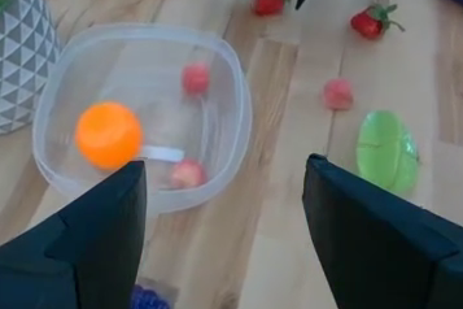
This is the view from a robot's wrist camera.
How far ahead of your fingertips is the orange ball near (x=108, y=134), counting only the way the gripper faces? Approx. 8.0 inches.
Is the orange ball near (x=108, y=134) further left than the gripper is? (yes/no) Yes
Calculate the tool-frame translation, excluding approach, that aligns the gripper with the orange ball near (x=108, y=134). Left 2.7 inches and down 3.1 inches.
